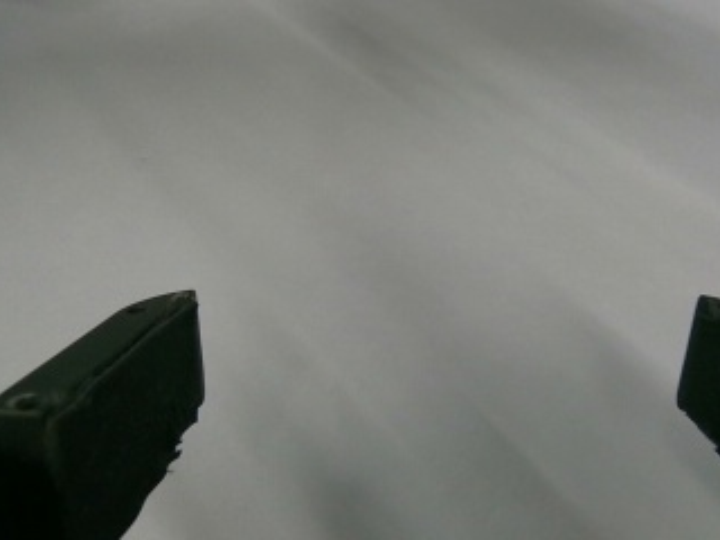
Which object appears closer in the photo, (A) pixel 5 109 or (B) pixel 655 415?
(B) pixel 655 415

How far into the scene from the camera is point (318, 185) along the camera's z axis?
183mm

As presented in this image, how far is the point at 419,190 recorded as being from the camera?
18.0 cm

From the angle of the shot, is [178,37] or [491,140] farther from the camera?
[178,37]

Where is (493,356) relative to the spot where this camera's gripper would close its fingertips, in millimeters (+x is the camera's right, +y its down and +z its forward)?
(23, 19, 31)

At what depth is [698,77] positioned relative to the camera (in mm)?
219

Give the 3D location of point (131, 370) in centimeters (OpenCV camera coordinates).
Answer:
(-3.1, 1.4, 6.9)

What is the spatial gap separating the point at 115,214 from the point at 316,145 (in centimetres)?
7.7

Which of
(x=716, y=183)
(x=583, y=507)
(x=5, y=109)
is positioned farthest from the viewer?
(x=5, y=109)

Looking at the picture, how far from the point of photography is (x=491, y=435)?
0.129 metres

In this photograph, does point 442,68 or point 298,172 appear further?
point 442,68

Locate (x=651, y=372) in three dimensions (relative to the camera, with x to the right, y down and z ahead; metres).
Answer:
(0.086, 0.030, 0.138)

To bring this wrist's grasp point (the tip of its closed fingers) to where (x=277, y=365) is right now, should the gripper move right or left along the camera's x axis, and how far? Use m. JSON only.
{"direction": "left", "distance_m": 0.040}

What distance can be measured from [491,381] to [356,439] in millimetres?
41

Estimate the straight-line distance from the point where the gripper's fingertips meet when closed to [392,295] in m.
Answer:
0.044

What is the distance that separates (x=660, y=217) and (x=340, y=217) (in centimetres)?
11.6

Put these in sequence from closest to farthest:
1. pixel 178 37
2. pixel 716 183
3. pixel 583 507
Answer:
pixel 583 507 < pixel 716 183 < pixel 178 37

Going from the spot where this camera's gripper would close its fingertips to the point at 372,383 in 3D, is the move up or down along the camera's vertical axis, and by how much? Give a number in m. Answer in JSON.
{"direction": "down", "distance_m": 0.026}

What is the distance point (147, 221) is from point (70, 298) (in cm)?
3.5

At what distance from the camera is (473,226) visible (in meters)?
0.170

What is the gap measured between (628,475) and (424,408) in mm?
56

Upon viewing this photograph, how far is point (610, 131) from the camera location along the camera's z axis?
0.198 meters

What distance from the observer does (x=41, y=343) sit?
149mm

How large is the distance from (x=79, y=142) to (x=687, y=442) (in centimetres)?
23.2

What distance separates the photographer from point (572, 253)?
0.163m

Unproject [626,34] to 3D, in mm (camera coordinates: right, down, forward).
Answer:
(136, -121, 240)

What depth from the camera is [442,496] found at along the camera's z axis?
0.121 m
